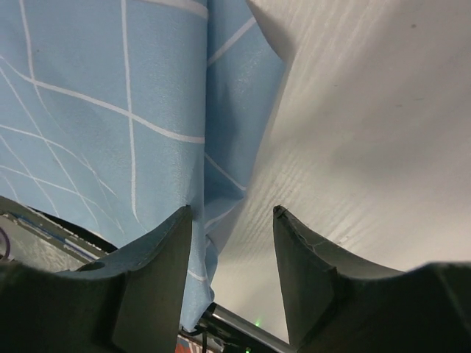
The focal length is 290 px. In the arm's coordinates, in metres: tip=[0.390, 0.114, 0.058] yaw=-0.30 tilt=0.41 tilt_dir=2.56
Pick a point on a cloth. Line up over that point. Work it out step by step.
Cloth: pixel (136, 104)
Where the gripper would land: (260, 157)
Error right in the image ≈ -0.058 m
Error up in the image ≈ 0.041 m
Image right, in the arm's axes = (cos(yaw), sin(yaw)) = (cos(-0.30), sin(-0.30)) = (0.955, -0.296)
Image up, in the arm's axes = (-sin(yaw), cos(yaw)) = (0.296, 0.955)
Move = error right × image right + error up × image up = -0.058 × (0.955, -0.296) + 0.041 × (0.296, 0.955) = (-0.043, 0.056) m
Target = tip + move = (0.390, 0.114) + (-0.043, 0.056) = (0.347, 0.170) m
Length of the move = √((-0.043)² + 0.056²) = 0.071 m
Already lined up (within 0.02 m)? 0.071 ≥ 0.02, so no
